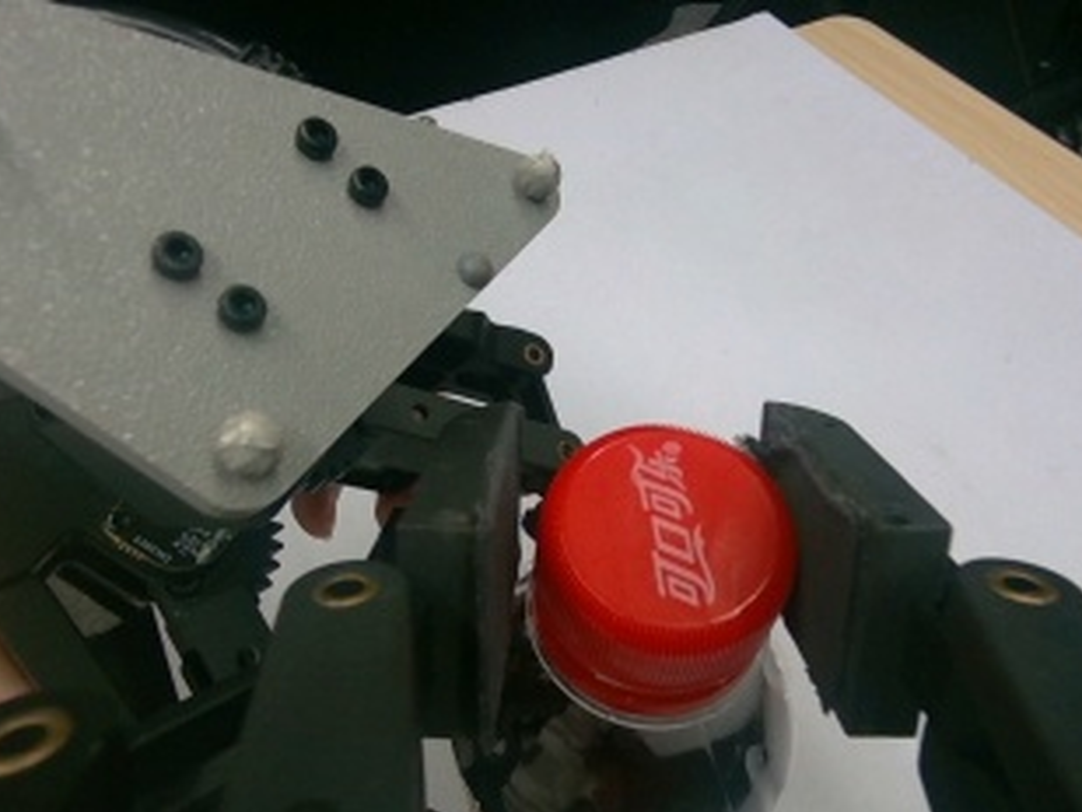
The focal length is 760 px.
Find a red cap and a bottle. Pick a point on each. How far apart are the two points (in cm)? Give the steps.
Red cap: at (663, 568), depth ~ 10.1 cm
Bottle: at (674, 659), depth ~ 9.6 cm
Difference in the image plane ~ 1.1 cm
Depth difference = 10.1 - 9.6 = 0.5 cm
Straight-line distance = sqrt(difference in the image plane**2 + depth difference**2) = sqrt(1.1**2 + 0.5**2) = 1.2 cm
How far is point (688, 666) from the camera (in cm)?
9.8
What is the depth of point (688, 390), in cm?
35.1
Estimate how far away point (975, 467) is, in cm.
33.1
